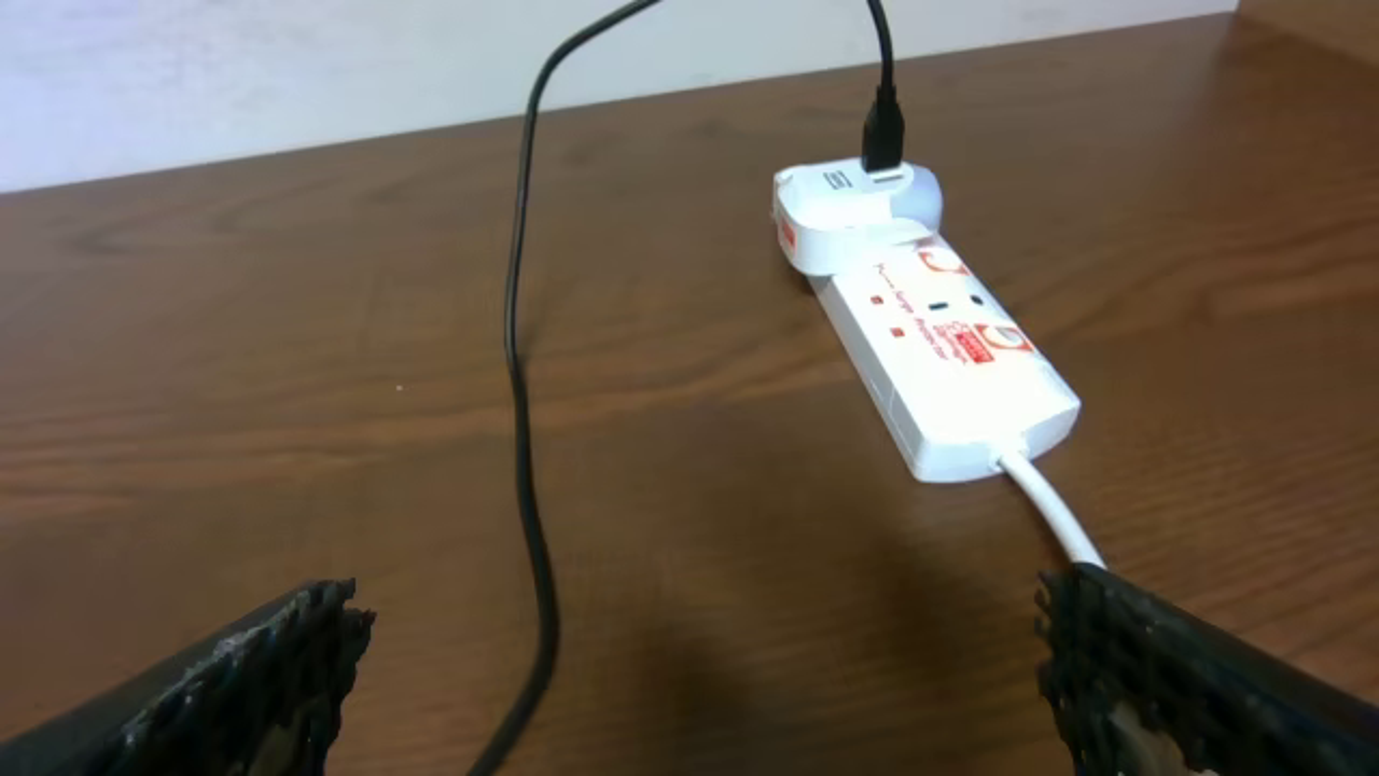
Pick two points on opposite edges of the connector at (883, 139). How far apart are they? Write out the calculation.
Actual size ~ 3.5 cm
Endpoints: (881, 170), (887, 84)
Size in pixels = sqrt((887 - 881)**2 + (170 - 84)**2) = 86 px
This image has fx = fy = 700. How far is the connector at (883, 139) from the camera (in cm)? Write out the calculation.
Depth = focal length * actual size / size in pixels = 700 * 3.5 / 86 = 28.5 cm
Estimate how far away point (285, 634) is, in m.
0.083
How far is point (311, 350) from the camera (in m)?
0.348
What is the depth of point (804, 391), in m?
0.293
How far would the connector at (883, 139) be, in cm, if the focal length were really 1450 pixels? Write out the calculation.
Depth = focal length * actual size / size in pixels = 1450 * 3.5 / 86 = 59.0 cm
